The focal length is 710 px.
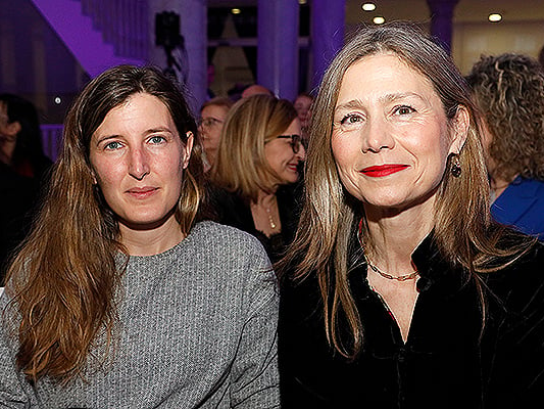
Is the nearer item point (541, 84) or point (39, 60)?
point (541, 84)

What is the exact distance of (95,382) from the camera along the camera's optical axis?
1688 mm

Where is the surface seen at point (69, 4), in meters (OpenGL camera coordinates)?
(-1.82, 1.80, -6.36)

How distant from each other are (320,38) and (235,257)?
6733mm

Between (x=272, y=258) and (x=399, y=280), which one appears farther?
(x=272, y=258)

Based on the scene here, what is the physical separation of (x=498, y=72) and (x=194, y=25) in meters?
4.79

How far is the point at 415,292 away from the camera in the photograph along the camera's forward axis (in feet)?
5.34

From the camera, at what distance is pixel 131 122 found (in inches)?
69.2

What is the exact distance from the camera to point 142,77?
1823 millimetres

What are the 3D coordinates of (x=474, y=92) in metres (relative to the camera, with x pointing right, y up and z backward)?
(0.71, 0.39, -2.46)

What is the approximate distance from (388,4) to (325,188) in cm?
1117

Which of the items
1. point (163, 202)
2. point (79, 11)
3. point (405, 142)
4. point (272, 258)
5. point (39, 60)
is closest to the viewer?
point (405, 142)

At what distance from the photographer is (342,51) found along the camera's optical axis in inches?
62.4

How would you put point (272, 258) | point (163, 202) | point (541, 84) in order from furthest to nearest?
1. point (272, 258)
2. point (541, 84)
3. point (163, 202)

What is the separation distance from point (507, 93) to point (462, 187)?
0.92 m

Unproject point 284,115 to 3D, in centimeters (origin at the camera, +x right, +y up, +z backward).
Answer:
(6, 43, -341)

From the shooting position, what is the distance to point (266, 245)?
315cm

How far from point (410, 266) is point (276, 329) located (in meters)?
0.40

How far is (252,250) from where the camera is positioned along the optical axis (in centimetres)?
190

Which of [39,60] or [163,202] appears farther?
[39,60]

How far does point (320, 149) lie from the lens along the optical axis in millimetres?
1669

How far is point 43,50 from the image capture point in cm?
932

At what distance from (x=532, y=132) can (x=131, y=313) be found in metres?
1.47
